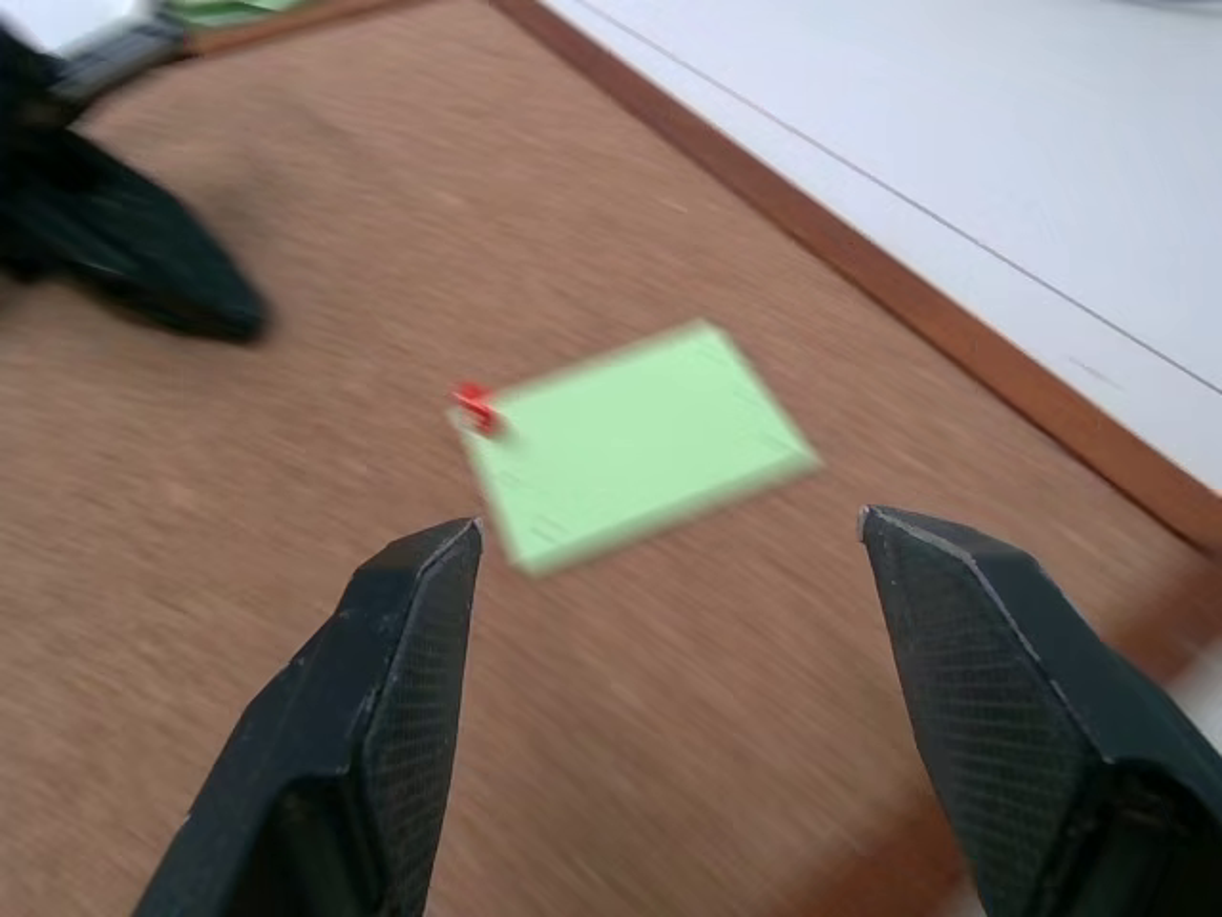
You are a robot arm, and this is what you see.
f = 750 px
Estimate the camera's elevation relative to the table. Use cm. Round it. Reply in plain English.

The camera is 16 centimeters above the table.

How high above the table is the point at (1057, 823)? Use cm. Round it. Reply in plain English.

Measured up from the table, the point at (1057, 823) is at 9 centimeters.

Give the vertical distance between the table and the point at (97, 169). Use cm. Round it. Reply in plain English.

Relative to the table, the height of the point at (97, 169) is 4 centimeters.

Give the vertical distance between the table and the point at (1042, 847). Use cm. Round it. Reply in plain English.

Measured up from the table, the point at (1042, 847) is at 9 centimeters.

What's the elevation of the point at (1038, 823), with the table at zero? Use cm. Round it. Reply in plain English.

Relative to the table, the height of the point at (1038, 823) is 9 centimeters.

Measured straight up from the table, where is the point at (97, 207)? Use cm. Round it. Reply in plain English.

The point at (97, 207) is 3 centimeters above the table.

